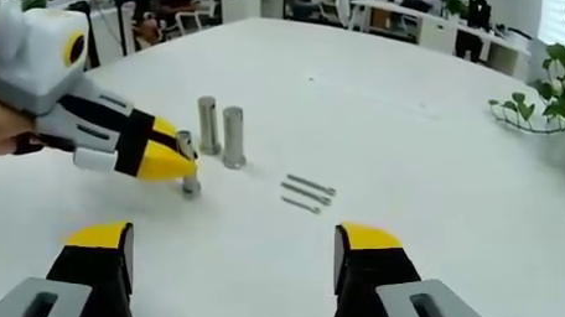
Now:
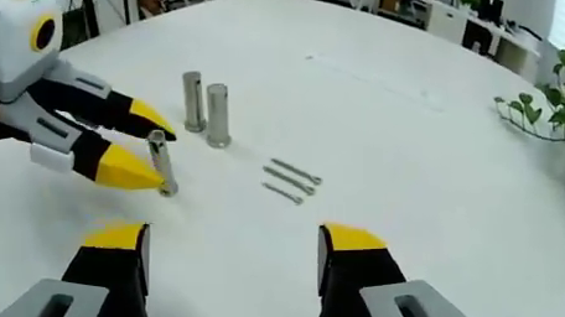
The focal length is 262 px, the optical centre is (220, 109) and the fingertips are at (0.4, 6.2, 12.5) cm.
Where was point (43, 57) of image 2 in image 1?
[73, 72]
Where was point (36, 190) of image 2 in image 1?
[54, 208]
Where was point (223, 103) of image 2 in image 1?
[238, 125]
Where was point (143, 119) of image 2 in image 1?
[165, 136]
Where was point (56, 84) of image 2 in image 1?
[81, 100]
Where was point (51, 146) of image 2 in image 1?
[96, 148]
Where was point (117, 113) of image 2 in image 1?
[142, 128]
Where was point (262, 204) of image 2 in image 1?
[280, 216]
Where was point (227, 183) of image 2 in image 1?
[246, 199]
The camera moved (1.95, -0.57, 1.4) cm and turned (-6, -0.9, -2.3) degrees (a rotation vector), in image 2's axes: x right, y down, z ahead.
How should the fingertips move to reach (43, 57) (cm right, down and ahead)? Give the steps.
In image 1: (73, 72)
Lens distortion: too large to triangulate
Depth by eye ≈ 15.7 cm
Right of the camera ≈ -12.9 cm
Down from the camera ≈ -3.8 cm
From the fingertips = (right, down, depth) - fingertips = (-12.9, -3.8, 15.7) - (0.4, 6.2, 12.5) = (-13.3, -10.0, 3.2) cm
Between the fingers? no
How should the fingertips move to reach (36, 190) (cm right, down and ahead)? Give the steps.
In image 1: (54, 208)
Lens distortion: too large to triangulate
Depth by eye ≈ 20.7 cm
Right of the camera ≈ -18.6 cm
Down from the camera ≈ 8.1 cm
From the fingertips = (right, down, depth) - fingertips = (-18.6, 8.1, 20.7) - (0.4, 6.2, 12.5) = (-19.0, 1.9, 8.2) cm
Between the fingers? no
